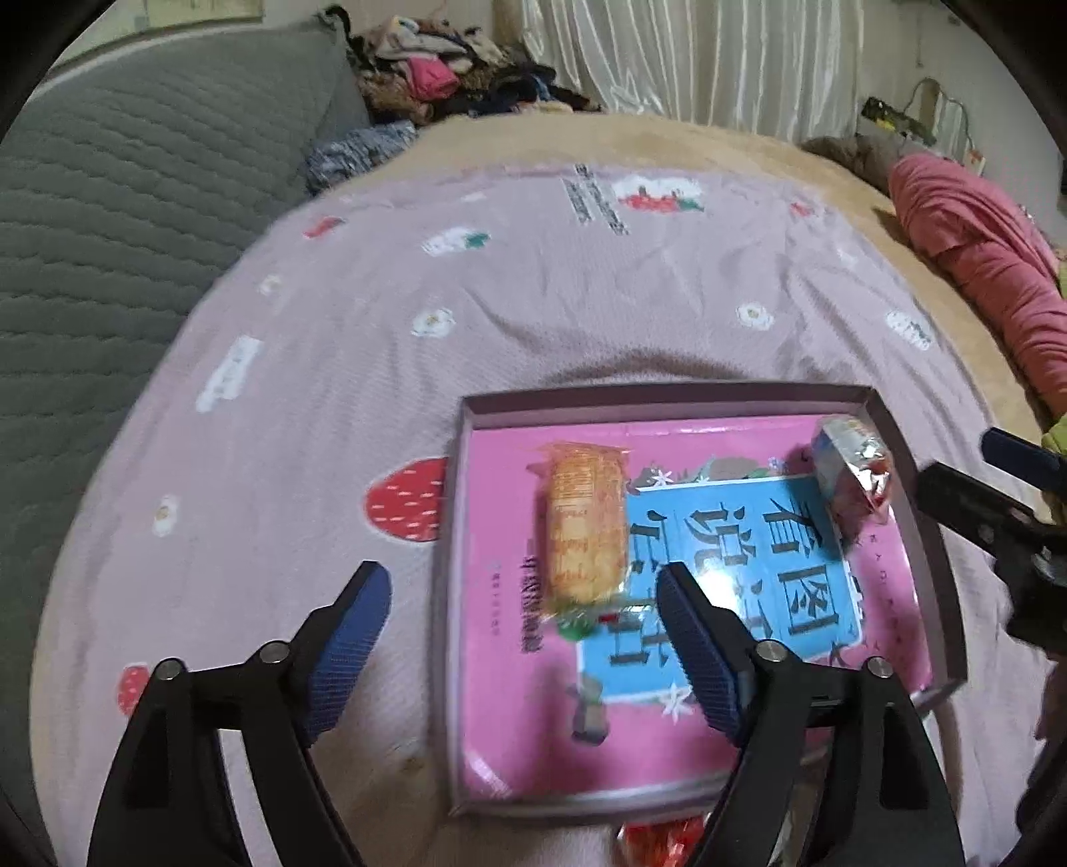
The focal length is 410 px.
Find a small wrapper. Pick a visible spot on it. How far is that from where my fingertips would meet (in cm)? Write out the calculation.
Where the fingertips would meet: at (527, 564), depth ≈ 13.1 cm
Small wrapper: at (587, 564), depth ≈ 18.5 cm
Forward = object depth - fingertip depth = 18.5 - 13.1 = 5.4 cm
Right of the fingertips ≈ 2.8 cm
Down from the fingertips ≈ 1.5 cm
Distance = √(forward² + right² + down²) = √(5.4² + 2.8² + 1.5²) = 6.3 cm
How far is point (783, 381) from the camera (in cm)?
23.5
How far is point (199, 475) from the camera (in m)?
0.253
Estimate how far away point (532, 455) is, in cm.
25.0
